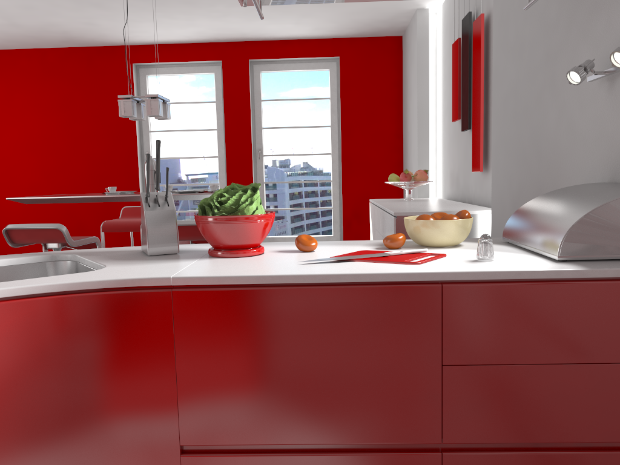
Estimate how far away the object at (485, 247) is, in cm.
131.2
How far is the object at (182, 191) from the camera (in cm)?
413.7
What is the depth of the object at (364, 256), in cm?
137.5
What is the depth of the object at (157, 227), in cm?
160.0
